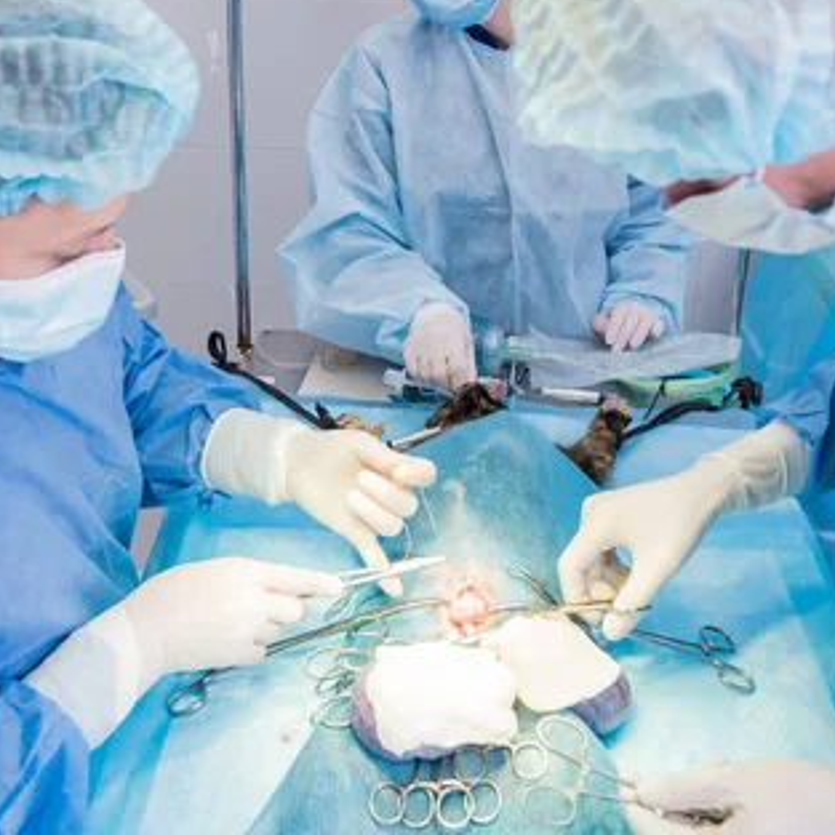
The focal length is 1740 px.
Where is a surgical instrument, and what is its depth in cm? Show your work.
Pixel: (209, 678)
Edge pixels: (166, 702), (441, 598)
Apparent size = √((441 - 166)² + (702 - 598)²) = 294 px
Physical size ≈ 20.3 cm
Distance from the camera = focal length × physical size / apparent size = 1740 × 20.3 / 294 = 120.1 cm
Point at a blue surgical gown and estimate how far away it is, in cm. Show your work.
Pixel: (462, 206)
Edge pixels: (308, 142), (681, 292)
Apparent size = √((681 - 308)² + (292 - 142)²) = 402 px
Physical size ≈ 38.6 cm
Distance from the camera = focal length × physical size / apparent size = 1740 × 38.6 / 402 = 167.1 cm
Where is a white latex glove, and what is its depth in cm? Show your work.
Pixel: (174, 636)
Edge pixels: (44, 694), (321, 572)
Apparent size = √((321 - 44)² + (694 - 572)²) = 303 px
Physical size ≈ 20.4 cm
Distance from the camera = focal length × physical size / apparent size = 1740 × 20.4 / 303 = 117.1 cm
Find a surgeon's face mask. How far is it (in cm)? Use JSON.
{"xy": [785, 222], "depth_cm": 97.5}
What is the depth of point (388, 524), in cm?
129.5
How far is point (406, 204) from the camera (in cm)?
169.1
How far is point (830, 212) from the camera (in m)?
0.964
